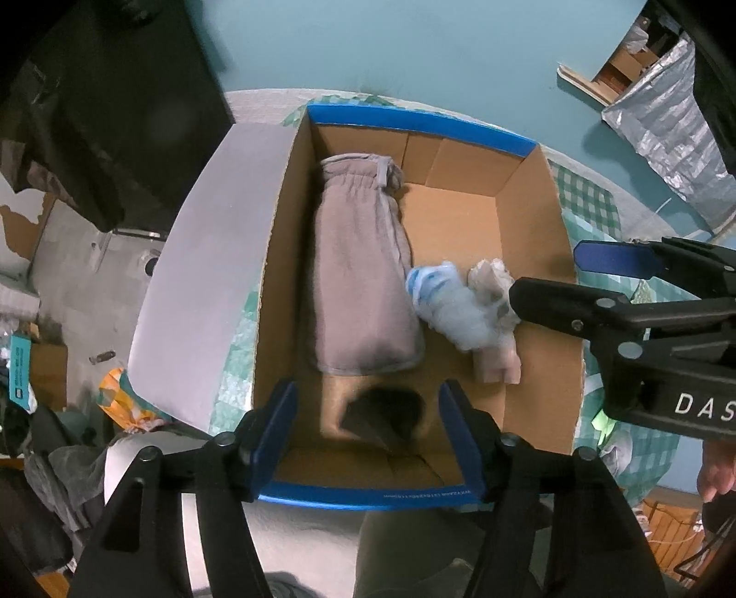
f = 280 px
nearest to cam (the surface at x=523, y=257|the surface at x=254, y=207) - the surface at x=523, y=257
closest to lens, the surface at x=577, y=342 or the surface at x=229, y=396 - the surface at x=577, y=342
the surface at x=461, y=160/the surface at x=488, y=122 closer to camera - the surface at x=461, y=160
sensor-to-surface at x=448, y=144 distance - 23.3 cm
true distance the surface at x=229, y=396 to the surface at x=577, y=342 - 31.6 cm
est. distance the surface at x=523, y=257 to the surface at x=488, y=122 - 73.6 cm
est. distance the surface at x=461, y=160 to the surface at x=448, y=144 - 2.8 cm
